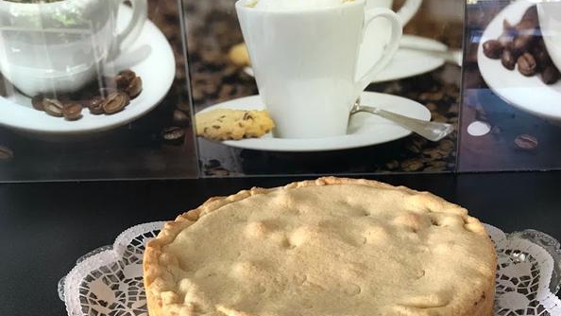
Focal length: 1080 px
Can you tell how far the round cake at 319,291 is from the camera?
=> 0.783 meters
